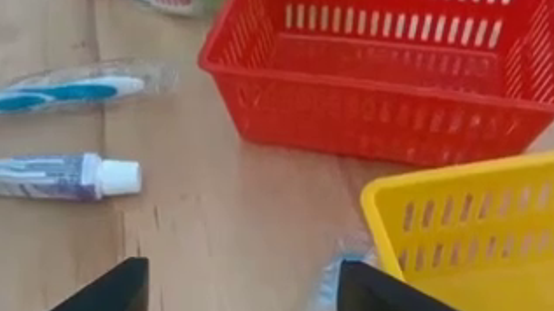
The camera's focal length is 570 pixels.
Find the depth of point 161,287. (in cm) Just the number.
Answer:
23.9
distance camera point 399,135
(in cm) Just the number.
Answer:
25.2
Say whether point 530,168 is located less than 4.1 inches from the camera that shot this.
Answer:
nope
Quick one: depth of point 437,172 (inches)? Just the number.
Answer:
8.0
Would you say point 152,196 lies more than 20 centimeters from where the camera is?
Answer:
yep
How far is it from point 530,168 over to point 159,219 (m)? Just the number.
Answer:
0.154
